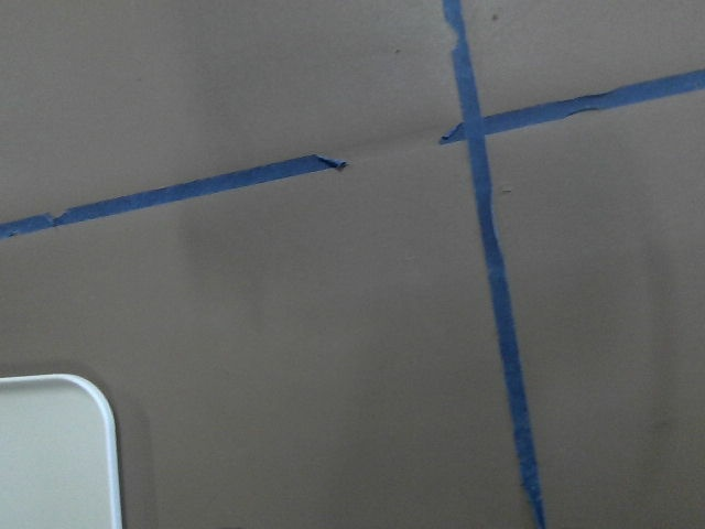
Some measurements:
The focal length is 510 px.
The depth of point x=226, y=122 is 311 millimeters.
Seen from the camera, point x=451, y=510 lies at a depth of 283 millimeters.
From the look of it, point x=179, y=283 is 315 millimeters from the camera.
From the lens, point x=199, y=147 is about 314 millimeters away.
Point x=226, y=122 and point x=366, y=413 sit about 193 millimeters from each other.
Point x=199, y=147 lies at a distance from point x=451, y=510 of about 259 millimeters.
